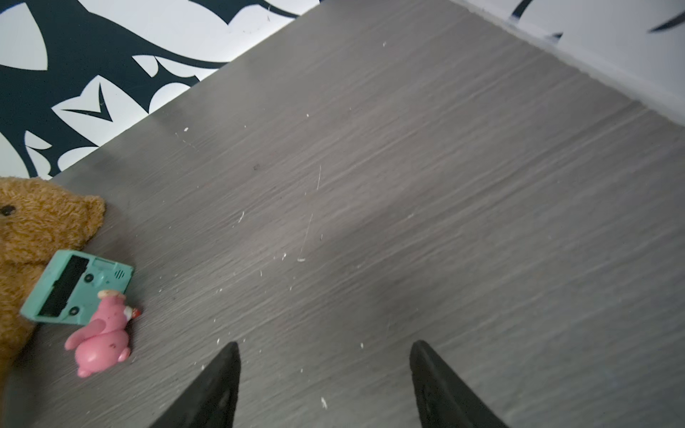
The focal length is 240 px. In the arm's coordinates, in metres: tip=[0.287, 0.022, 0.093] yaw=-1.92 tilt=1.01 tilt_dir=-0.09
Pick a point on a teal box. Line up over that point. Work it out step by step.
Teal box: at (62, 300)
Spot straight below the gripper: (372, 353)
Offset right in the picture ≈ -0.274 m
Offset up in the picture ≈ 0.043 m
Picture right, in the arm's axes = (cos(yaw), sin(yaw)) = (cos(-1.92), sin(-1.92)) = (-0.342, -0.940)
Picture up, in the arm's axes = (-sin(yaw), cos(yaw)) = (0.940, -0.342)
Move = offset right · picture right + offset up · picture up = -0.274 · (-0.342, -0.940) + 0.043 · (0.940, -0.342) = (0.134, 0.243) m
New position = tip + move = (0.287, 0.022) + (0.134, 0.243) = (0.421, 0.265) m
Distance to move = √(0.134² + 0.243²) = 0.277 m
Already lined up (within 0.02 m)? 0.277 ≥ 0.02, so no
